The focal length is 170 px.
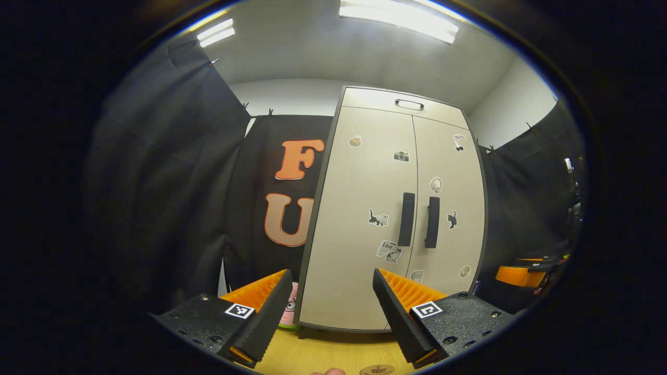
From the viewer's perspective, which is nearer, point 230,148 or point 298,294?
point 298,294

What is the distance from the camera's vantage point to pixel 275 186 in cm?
92.4

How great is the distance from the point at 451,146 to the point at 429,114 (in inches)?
6.67

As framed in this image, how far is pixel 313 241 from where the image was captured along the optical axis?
390mm

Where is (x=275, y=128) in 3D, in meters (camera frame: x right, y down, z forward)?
(-0.381, -0.477, 1.022)

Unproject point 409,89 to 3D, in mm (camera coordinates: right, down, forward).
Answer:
(956, -1405, 1543)

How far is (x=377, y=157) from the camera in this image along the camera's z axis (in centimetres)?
44.5

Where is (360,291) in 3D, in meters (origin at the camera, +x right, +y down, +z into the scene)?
(0.072, 0.284, 0.337)

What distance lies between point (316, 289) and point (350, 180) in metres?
0.33

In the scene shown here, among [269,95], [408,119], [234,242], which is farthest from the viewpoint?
[269,95]

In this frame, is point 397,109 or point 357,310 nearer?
point 357,310

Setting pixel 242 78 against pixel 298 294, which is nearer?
pixel 298 294

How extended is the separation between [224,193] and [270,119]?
683mm

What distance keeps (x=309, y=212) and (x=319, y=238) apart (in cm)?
51.7

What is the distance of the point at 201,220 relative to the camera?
0.61m

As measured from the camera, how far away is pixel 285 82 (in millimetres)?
1544

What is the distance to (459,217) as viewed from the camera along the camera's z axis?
0.37m

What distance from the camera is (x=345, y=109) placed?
516 millimetres

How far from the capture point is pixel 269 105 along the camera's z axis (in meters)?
1.32

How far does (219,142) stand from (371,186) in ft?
2.66

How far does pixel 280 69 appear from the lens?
151.7 cm

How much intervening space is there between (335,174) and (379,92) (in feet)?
1.46

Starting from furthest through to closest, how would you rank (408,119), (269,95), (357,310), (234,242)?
(269,95) > (234,242) > (408,119) > (357,310)
